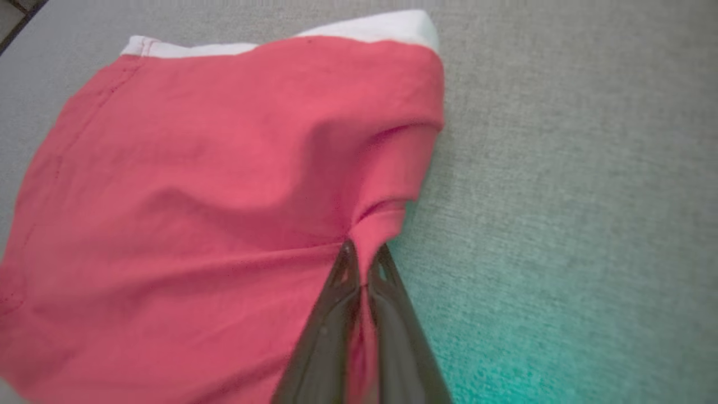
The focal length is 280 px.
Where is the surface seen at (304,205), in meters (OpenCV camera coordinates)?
(-0.019, -0.007, 0.096)

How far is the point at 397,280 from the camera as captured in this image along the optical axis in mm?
80

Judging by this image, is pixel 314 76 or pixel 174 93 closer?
pixel 314 76

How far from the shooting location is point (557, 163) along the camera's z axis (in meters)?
0.10

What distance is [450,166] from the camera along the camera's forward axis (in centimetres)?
10.8

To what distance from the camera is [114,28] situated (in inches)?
8.67

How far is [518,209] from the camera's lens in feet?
0.32

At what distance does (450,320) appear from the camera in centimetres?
9.6

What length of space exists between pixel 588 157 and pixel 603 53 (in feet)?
0.16

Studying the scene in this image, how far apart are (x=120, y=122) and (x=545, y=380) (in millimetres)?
191

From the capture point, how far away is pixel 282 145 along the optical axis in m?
0.09

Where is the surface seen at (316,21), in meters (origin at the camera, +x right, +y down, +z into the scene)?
(-0.024, -0.112, 0.150)

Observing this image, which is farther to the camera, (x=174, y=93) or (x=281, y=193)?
(x=174, y=93)

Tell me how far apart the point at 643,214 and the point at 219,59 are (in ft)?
0.56

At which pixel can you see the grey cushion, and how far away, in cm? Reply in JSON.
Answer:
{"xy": [561, 140], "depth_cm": 10.0}

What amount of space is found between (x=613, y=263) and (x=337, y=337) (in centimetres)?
9.1

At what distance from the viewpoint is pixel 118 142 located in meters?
0.11

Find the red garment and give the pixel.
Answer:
(196, 168)
